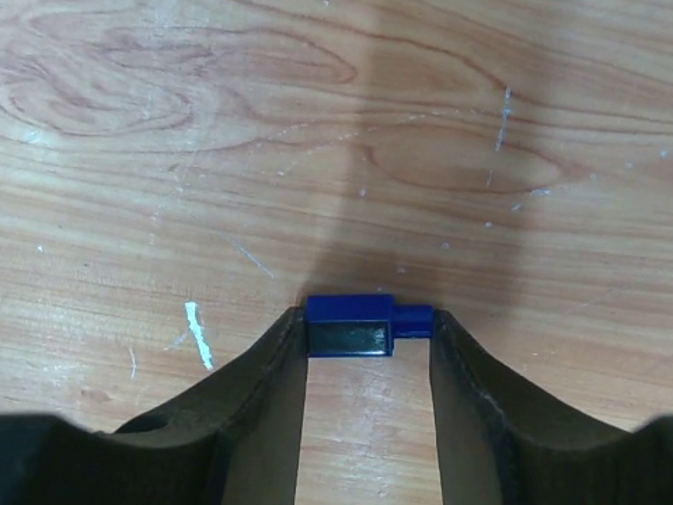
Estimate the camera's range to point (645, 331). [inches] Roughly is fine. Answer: 6 inches
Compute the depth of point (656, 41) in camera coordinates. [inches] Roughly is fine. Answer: 4 inches
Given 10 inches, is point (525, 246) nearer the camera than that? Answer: yes
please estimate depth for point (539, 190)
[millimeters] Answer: 124 millimeters
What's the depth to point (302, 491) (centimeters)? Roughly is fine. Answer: 20 centimeters
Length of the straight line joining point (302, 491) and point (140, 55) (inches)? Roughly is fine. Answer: 6 inches
